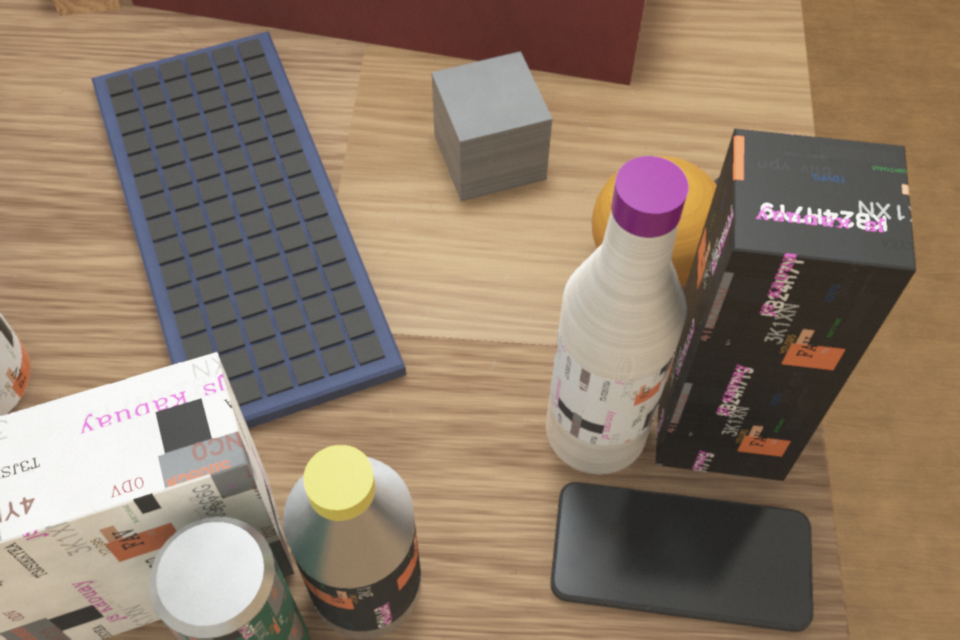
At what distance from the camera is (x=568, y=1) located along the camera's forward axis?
73.2cm

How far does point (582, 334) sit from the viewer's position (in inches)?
20.25

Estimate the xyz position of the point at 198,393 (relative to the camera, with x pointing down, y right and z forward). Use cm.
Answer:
(3.3, -12.6, 48.7)

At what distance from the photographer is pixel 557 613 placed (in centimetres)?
58.7

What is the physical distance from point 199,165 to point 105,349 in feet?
0.458

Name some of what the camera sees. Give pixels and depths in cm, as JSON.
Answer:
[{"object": "phone", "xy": [683, 556], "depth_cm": 59.6}, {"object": "cube", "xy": [491, 125], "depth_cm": 68.5}]

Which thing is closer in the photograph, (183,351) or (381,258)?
(183,351)

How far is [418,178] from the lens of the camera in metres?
0.741

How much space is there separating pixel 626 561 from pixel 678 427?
79mm

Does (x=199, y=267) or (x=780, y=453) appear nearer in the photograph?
(x=780, y=453)

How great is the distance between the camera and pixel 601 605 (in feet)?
1.924

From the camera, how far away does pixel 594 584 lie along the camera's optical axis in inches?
23.13

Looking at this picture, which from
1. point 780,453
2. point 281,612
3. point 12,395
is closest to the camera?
point 281,612

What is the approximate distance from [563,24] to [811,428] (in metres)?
0.338

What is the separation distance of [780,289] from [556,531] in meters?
0.210

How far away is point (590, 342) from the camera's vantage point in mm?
513

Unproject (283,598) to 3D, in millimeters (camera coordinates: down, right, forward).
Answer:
(125, -88, 487)

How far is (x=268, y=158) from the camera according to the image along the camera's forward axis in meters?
0.728
